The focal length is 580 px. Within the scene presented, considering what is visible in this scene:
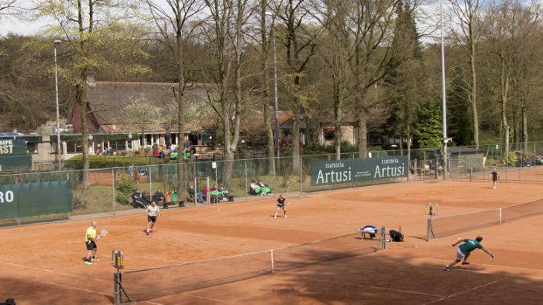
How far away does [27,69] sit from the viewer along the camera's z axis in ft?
121

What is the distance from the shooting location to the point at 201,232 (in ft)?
92.6

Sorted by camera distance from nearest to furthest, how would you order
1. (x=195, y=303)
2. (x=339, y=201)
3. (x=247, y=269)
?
(x=195, y=303) < (x=247, y=269) < (x=339, y=201)

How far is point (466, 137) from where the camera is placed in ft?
259

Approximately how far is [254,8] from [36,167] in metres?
22.4

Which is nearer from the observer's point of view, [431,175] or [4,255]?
[4,255]

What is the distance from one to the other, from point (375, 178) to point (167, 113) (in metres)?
34.8

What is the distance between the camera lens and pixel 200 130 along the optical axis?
7325cm

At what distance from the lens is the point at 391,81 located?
7144cm

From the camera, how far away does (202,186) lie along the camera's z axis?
40844 millimetres

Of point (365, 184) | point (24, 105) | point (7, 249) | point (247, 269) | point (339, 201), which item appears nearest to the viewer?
point (247, 269)

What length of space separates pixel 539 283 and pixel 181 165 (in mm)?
26738

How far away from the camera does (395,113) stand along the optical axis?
72688mm

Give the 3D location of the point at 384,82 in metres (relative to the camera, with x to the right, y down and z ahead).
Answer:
(14.10, -8.80, 72.88)

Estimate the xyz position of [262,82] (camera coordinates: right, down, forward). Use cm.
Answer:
(-69, -571, 4728)

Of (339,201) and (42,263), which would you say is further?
(339,201)

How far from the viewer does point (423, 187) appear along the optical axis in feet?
153

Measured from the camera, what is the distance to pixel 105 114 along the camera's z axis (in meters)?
75.9

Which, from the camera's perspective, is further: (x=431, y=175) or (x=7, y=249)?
(x=431, y=175)

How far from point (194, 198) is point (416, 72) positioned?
38.2 metres

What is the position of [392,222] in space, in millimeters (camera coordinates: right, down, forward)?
(6134, 3567, 29547)

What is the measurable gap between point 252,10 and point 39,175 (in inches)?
796

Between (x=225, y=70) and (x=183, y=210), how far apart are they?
39.6 ft
